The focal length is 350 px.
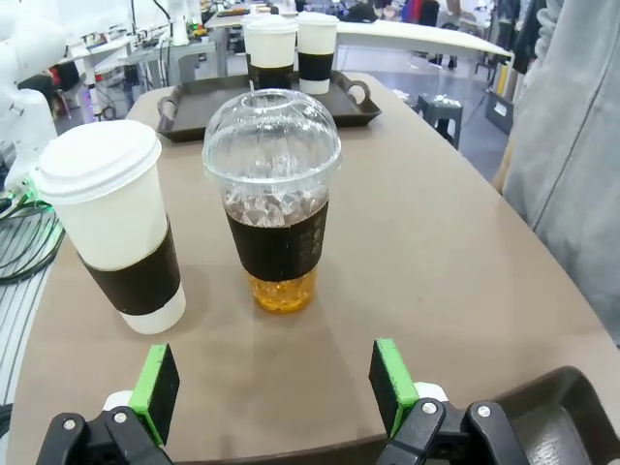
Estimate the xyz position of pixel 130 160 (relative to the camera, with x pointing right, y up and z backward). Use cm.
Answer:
(-10.4, 4.7, -18.0)

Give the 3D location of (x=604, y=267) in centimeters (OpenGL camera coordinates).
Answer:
(35.6, -3.2, -31.5)

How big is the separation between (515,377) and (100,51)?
7.814ft

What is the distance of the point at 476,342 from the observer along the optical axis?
0.911 feet

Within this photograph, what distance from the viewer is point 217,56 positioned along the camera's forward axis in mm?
2125

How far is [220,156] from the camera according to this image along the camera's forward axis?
0.195 m

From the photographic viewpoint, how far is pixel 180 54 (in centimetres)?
189.7

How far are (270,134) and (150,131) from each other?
3.33 inches

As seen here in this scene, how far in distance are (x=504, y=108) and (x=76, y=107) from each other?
14.158 feet

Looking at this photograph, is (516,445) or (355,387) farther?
(355,387)

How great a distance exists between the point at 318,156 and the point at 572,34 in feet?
1.330

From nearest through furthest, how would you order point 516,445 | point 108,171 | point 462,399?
1. point 516,445
2. point 108,171
3. point 462,399

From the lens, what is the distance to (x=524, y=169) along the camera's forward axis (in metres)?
0.434

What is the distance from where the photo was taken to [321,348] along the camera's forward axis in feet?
0.906

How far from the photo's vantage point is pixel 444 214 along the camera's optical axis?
410 mm

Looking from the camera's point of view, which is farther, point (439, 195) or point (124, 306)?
point (439, 195)

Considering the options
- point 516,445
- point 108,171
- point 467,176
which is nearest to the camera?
point 516,445

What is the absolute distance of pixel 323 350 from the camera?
27.5cm

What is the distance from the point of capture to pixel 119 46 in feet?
5.759

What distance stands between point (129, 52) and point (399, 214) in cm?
238.5

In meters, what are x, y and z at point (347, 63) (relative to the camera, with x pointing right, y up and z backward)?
(0.498, 2.396, -4.293)

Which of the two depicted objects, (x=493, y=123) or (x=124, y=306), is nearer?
(x=124, y=306)

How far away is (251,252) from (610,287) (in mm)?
416
